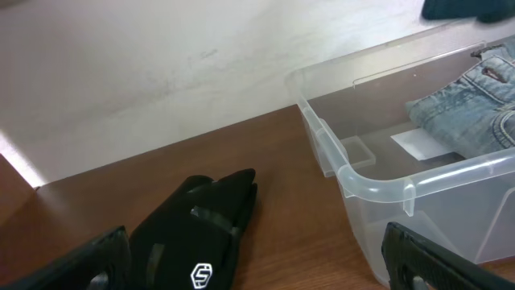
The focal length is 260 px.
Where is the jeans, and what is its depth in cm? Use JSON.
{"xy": [485, 135], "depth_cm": 26.3}
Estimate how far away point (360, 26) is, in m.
0.56
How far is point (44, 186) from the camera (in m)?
0.64
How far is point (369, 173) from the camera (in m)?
0.35
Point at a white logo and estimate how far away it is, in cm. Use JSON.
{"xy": [203, 271], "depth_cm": 24.8}
